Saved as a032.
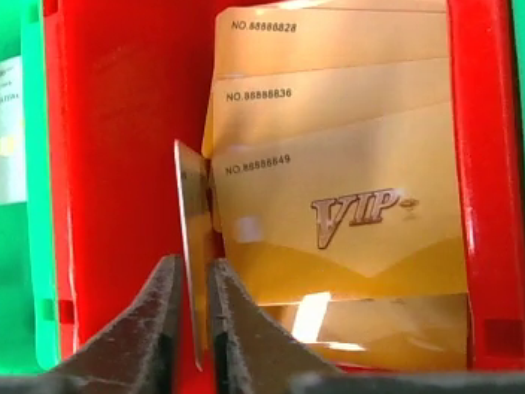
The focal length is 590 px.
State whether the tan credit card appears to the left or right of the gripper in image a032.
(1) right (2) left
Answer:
1
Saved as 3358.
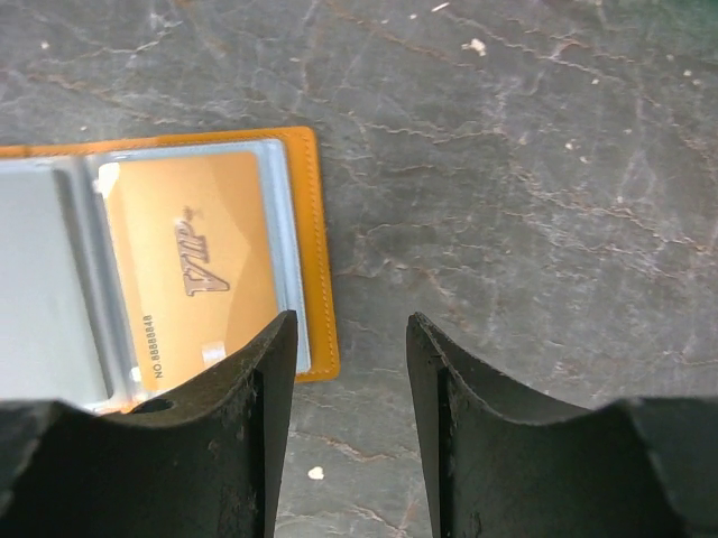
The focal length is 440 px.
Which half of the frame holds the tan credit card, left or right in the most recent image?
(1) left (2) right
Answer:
1
